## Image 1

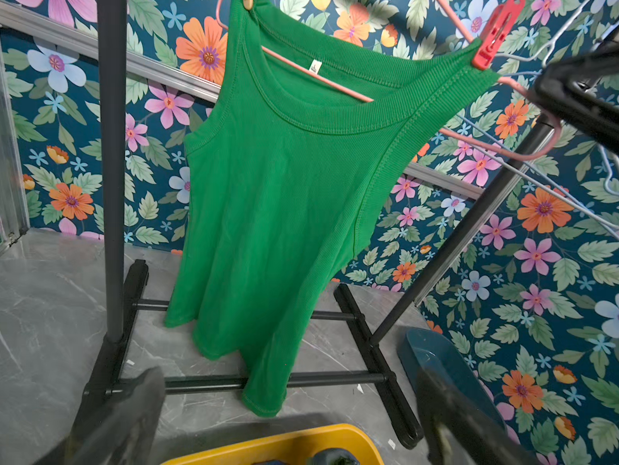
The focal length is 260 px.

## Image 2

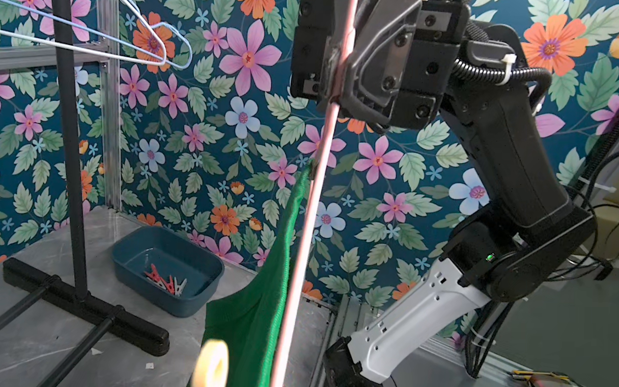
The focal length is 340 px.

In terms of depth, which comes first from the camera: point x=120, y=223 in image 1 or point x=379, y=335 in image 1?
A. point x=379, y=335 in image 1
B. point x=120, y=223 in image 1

B. point x=120, y=223 in image 1

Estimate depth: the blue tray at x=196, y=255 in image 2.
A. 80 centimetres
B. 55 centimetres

A. 80 centimetres

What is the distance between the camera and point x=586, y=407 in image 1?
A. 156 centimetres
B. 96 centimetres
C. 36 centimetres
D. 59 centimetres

D. 59 centimetres

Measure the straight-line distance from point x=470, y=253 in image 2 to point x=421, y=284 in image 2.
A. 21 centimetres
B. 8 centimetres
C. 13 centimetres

B. 8 centimetres

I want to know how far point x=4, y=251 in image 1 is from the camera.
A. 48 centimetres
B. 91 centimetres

A. 48 centimetres

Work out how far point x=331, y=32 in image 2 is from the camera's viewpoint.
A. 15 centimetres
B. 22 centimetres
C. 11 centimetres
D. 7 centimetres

B. 22 centimetres

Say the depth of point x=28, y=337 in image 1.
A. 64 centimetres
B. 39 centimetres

B. 39 centimetres

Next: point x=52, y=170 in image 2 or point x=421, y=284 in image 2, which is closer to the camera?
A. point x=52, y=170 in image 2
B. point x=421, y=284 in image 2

B. point x=421, y=284 in image 2

